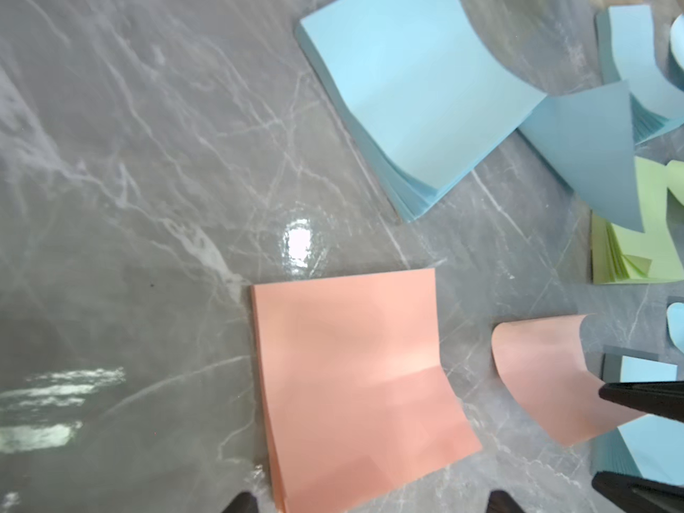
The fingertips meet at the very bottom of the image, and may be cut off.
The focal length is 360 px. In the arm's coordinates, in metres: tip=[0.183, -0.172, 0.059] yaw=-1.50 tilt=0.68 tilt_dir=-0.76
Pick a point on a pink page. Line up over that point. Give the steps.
Pink page: at (366, 422)
Where the gripper would land: (329, 464)
Error right in the picture ≈ 0.017 m
Error up in the picture ≈ 0.009 m
Picture right, in the arm's axes = (cos(yaw), sin(yaw)) = (cos(-1.50), sin(-1.50)) = (0.071, -0.997)
Picture up, in the arm's axes = (-sin(yaw), cos(yaw)) = (0.997, 0.071)
Move = error right * picture right + error up * picture up = 0.017 * (0.071, -0.997) + 0.009 * (0.997, 0.071) = (0.010, -0.016) m
Goal = tip + move = (0.183, -0.172) + (0.010, -0.016) = (0.193, -0.188) m
Distance to move = sqrt(0.010^2 + (-0.016)^2) = 0.019 m
Already lined up (within 0.02 m)? 0.019 < 0.02, so yes
